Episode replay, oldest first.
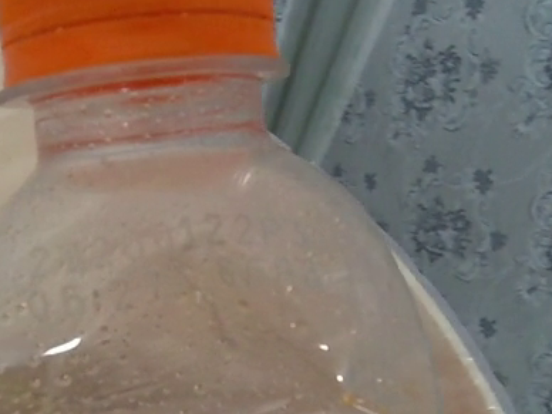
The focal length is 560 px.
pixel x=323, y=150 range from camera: 0.403 m
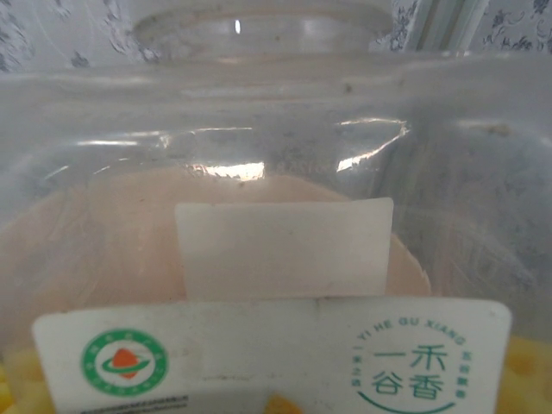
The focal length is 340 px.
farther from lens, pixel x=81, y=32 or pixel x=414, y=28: pixel x=414, y=28
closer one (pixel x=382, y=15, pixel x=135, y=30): pixel x=135, y=30
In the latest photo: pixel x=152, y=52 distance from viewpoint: 0.268 m
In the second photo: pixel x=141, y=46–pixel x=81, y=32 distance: 0.041 m
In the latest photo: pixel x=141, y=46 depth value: 0.264 m
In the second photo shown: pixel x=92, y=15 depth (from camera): 0.240 m
